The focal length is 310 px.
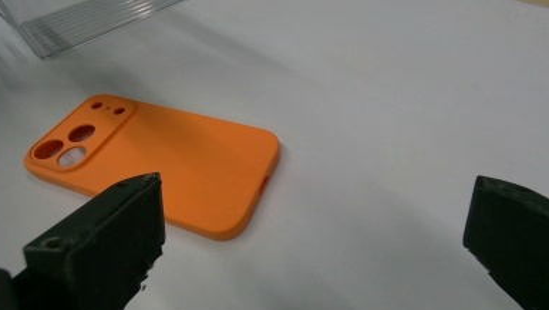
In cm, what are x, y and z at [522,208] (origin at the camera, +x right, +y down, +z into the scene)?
(5.7, 1.2, 6.8)

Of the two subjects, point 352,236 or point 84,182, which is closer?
point 352,236

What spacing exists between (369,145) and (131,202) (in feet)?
0.519

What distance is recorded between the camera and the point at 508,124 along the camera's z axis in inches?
7.84

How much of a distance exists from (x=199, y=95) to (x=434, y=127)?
0.173 metres

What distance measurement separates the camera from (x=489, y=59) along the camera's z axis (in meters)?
0.247

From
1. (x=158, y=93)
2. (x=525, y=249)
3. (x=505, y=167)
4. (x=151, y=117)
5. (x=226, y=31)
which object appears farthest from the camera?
(x=226, y=31)

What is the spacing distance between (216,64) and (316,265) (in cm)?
19.4

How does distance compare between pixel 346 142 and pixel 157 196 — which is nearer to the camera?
pixel 157 196

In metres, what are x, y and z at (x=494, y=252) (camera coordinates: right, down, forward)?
(0.055, 0.024, 0.075)

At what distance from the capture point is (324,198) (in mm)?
175

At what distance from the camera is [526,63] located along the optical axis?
239 mm

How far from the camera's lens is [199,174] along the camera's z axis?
17.9 cm

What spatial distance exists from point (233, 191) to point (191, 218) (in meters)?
0.026

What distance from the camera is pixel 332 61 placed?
262 millimetres

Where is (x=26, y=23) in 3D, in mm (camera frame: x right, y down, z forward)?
(-248, -132, 317)

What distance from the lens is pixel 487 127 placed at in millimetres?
199

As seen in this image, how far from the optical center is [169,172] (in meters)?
0.182

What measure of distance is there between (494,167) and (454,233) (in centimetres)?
5.6

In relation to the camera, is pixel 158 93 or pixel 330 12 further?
pixel 330 12

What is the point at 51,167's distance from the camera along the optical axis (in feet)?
0.625

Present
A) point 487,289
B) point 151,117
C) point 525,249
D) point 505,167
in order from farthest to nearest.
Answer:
1. point 151,117
2. point 505,167
3. point 487,289
4. point 525,249

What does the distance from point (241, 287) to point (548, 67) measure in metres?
0.278
